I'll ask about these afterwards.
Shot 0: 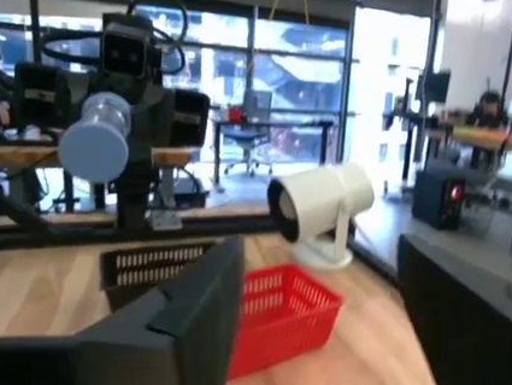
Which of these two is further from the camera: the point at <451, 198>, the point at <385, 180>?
The point at <385, 180>.
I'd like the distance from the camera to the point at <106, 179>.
0.28 meters.
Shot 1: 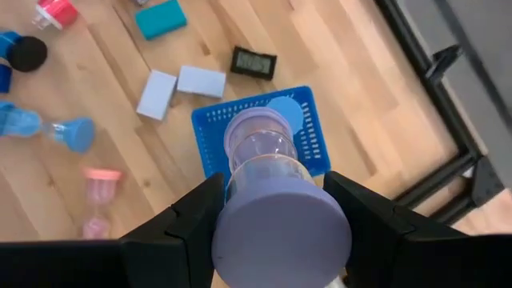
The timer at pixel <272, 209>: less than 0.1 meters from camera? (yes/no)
Yes.
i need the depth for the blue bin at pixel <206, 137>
0.32 meters.
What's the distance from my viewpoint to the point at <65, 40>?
0.35 meters.
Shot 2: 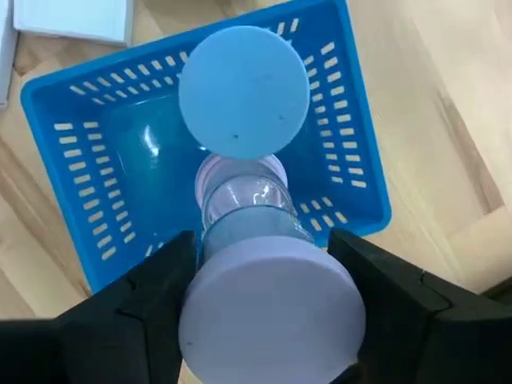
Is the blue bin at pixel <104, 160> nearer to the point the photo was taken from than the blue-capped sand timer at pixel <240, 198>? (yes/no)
No.
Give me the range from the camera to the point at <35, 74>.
0.20 meters.
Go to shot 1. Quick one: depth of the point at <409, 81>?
0.41 meters.
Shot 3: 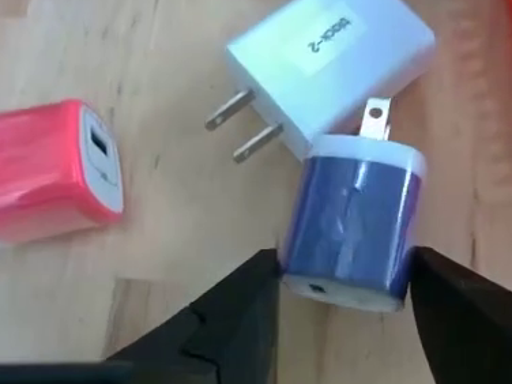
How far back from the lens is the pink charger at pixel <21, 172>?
0.11 meters.
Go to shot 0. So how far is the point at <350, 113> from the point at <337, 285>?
4.30 meters.
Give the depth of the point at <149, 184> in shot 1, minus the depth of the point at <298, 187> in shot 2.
0.13 meters.
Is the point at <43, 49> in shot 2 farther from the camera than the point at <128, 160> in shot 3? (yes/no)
Yes.
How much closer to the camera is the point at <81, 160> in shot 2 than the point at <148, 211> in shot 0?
0.58 meters.
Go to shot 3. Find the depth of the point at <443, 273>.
0.09 meters.
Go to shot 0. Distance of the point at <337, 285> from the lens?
0.58 meters.
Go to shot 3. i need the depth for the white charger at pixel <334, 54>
0.12 meters.
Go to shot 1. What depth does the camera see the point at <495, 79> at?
1.41 meters.
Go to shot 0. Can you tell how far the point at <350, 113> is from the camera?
4.61 meters.
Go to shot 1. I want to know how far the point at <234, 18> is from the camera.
0.38 meters.
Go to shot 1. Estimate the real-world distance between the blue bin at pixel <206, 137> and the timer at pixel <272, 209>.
0.25 meters.
